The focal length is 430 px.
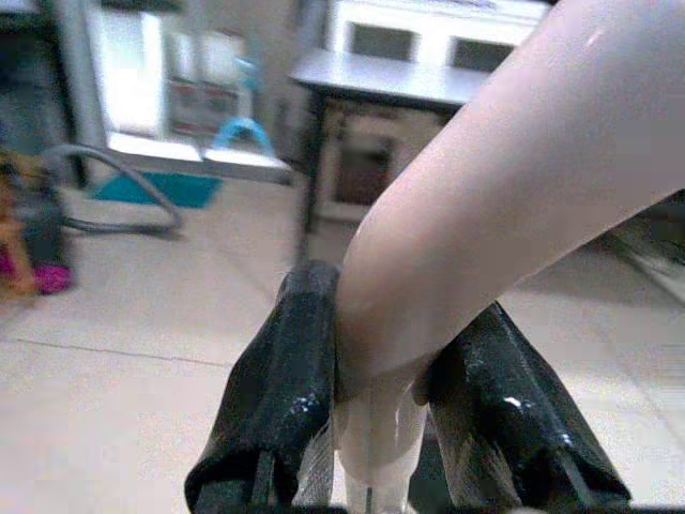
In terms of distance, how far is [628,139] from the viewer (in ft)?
0.211

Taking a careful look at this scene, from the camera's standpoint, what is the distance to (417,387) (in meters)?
0.074

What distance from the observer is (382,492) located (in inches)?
4.11

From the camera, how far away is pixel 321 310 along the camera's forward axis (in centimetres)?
6.6

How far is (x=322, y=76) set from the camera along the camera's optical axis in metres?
0.957

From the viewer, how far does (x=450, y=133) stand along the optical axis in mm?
59

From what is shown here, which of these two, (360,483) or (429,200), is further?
(360,483)

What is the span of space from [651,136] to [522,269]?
0.029m

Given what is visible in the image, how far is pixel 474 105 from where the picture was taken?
0.060 meters

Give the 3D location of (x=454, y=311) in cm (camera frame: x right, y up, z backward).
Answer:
(1.6, -0.8, -6.1)

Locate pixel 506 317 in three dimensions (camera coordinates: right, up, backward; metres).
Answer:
(0.026, -0.010, -0.069)

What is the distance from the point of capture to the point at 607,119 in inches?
2.50

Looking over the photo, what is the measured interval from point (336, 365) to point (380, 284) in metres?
0.018

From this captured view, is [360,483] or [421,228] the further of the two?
[360,483]

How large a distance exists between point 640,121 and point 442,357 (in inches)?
1.80

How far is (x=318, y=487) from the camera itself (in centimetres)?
6.0

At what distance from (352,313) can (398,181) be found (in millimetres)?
21

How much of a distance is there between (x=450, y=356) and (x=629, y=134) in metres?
0.042

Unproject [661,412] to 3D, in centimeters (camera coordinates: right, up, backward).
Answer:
(76.4, -37.6, -104.2)
